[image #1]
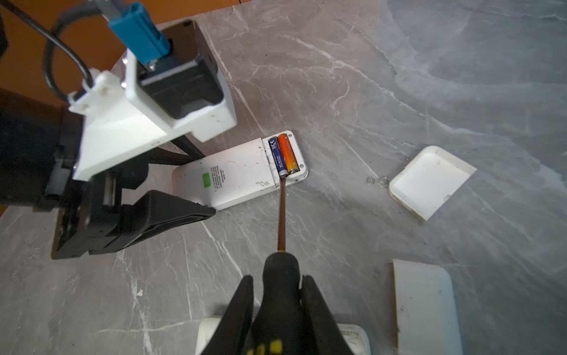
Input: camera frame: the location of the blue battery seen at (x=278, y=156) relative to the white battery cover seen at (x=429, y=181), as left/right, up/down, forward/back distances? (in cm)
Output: left 12.7, up 2.1, forward 3.6
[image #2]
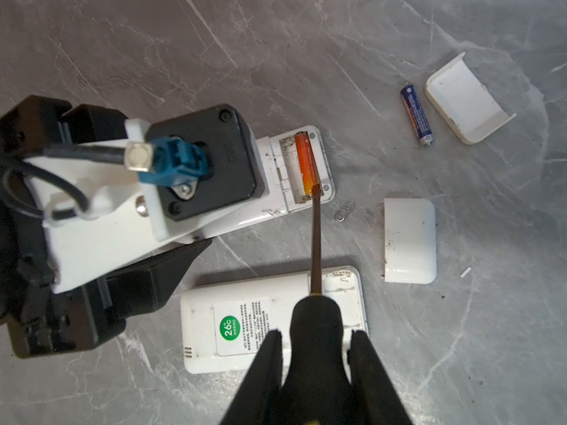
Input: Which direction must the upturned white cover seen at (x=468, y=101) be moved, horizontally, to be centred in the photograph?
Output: left
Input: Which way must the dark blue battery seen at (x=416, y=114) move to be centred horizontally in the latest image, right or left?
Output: left
